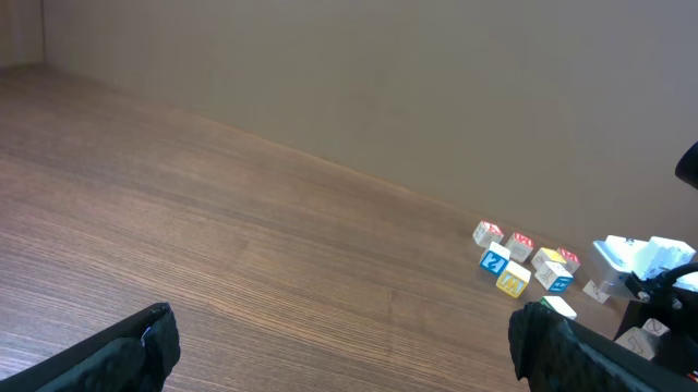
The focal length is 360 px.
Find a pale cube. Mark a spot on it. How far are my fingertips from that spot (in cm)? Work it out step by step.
Where the fingertips would meet: at (347, 322), depth: about 9.5 cm
Pale cube: at (519, 244), depth: about 53.1 cm
Ahead = object depth - fingertip depth = 53.1 - 9.5 = 43.6 cm
Right of the fingertips: about 25.5 cm
Down from the fingertips: about 3.8 cm
Total distance = sqrt(ahead^2 + right^2 + down^2) = sqrt(43.6^2 + 25.5^2 + 3.8^2) = 50.7 cm
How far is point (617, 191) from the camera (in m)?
0.614
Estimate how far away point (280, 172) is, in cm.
52.7
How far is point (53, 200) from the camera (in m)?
0.329
